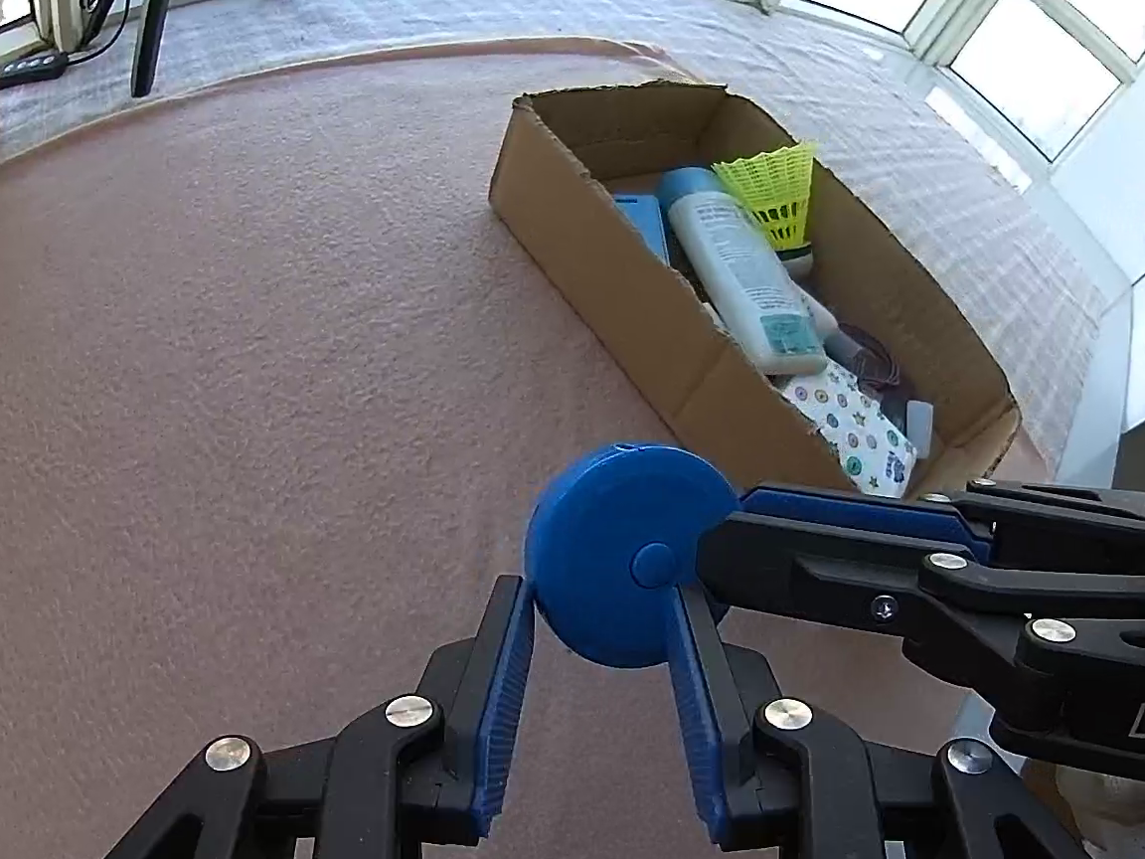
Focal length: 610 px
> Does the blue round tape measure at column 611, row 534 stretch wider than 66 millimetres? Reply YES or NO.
NO.
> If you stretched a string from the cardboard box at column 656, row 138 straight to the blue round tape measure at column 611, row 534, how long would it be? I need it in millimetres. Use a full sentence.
As the crow flies, the cardboard box at column 656, row 138 to the blue round tape measure at column 611, row 534 is 292 millimetres.
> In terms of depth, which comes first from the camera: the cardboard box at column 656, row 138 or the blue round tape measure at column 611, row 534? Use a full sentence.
Of the cardboard box at column 656, row 138 and the blue round tape measure at column 611, row 534, the lower depth value goes to the blue round tape measure.
